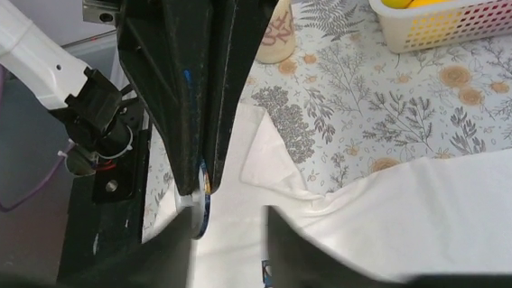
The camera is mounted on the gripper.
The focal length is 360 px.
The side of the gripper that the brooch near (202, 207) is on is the left.
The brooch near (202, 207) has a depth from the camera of 0.149 meters.
